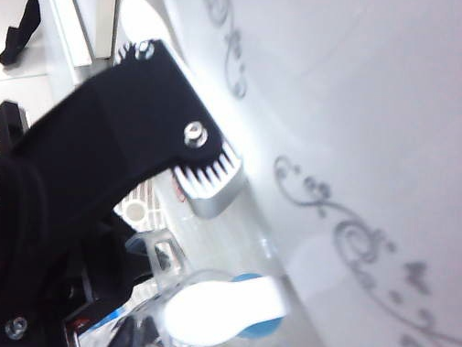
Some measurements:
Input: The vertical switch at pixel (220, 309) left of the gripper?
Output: no
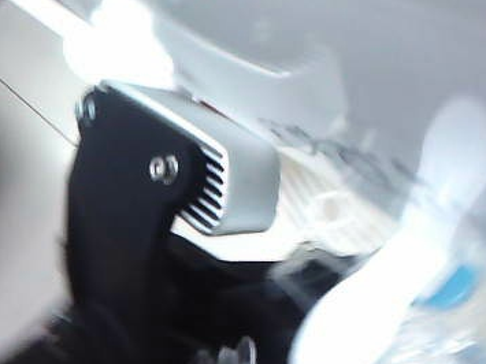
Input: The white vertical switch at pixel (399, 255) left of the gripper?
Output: no
